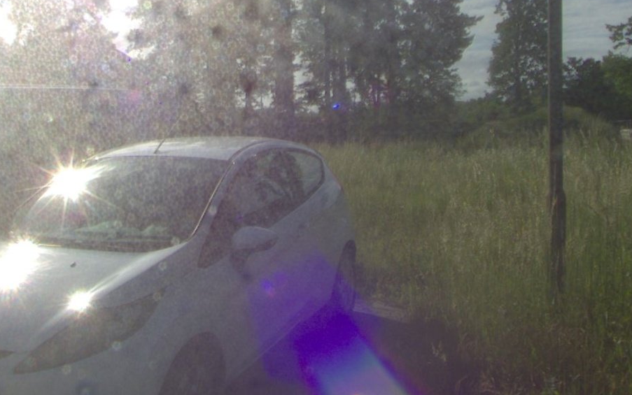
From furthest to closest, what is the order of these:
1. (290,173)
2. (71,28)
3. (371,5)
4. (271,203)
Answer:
(71,28) → (371,5) → (271,203) → (290,173)

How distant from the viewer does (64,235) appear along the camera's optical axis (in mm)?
3795

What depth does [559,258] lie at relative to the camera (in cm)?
388

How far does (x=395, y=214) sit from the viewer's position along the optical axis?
1005 centimetres

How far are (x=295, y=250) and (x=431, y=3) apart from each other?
4476 centimetres

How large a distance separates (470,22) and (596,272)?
4386 cm

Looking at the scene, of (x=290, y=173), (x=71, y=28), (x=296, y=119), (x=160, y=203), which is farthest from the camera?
(x=71, y=28)

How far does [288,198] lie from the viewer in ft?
15.2

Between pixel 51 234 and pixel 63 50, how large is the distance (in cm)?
6687

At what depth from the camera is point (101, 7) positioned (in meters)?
58.0

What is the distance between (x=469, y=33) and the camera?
4783 centimetres

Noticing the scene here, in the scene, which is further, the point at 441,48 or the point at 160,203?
the point at 441,48

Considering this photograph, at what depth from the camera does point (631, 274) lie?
4.20 meters

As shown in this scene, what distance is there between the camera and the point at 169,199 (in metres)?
5.10

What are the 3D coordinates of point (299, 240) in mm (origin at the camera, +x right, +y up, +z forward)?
(-113, -263, 4484)

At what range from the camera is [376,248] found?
708 cm

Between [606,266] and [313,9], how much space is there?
48.0 m

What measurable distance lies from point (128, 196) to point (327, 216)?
154 centimetres

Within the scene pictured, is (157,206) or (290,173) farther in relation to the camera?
(157,206)

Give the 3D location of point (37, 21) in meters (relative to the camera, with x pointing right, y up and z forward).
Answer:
(-26.30, 16.10, 61.02)

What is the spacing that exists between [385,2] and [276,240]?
53694 mm

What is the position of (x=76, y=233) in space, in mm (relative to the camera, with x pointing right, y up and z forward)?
(-1379, -210, 3832)

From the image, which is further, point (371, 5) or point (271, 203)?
point (371, 5)
